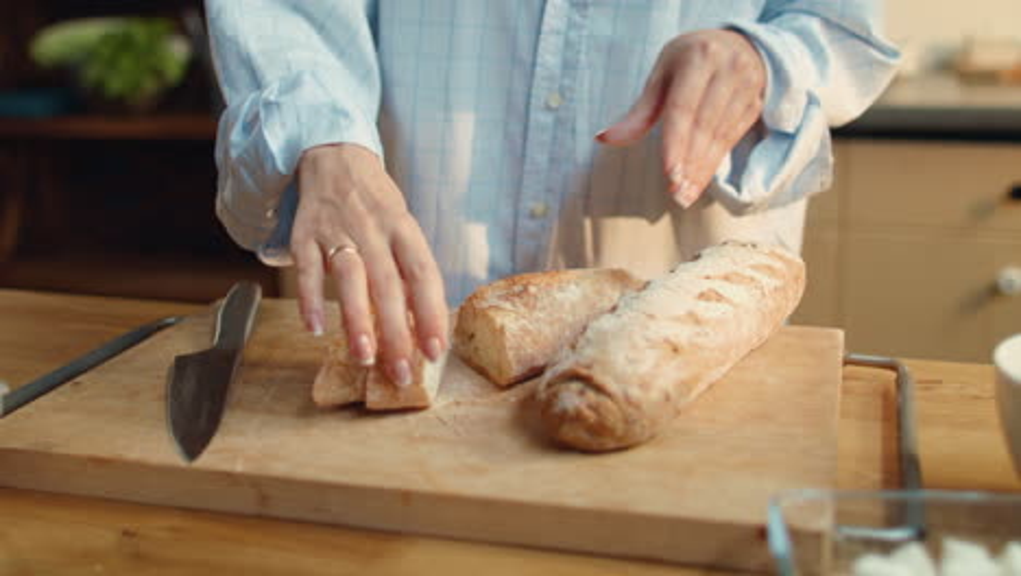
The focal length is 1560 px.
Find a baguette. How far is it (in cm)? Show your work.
Location: (666, 345)
Edges: (546, 430), (795, 256)
Apparent size = sqrt((795 - 546)**2 + (430 - 256)**2) = 304 px
True size ~ 19.5 cm
Distance from the camera = focal length * true size / apparent size = 1560 * 19.5 / 304 = 100.1 cm
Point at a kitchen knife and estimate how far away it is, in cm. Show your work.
Location: (210, 374)
Edges: (177, 446), (249, 282)
Apparent size = sqrt((249 - 177)**2 + (446 - 282)**2) = 179 px
True size ~ 12.2 cm
Distance from the camera = focal length * true size / apparent size = 1560 * 12.2 / 179 = 106.3 cm
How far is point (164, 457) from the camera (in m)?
0.971
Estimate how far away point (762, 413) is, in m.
0.998
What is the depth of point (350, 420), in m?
1.006
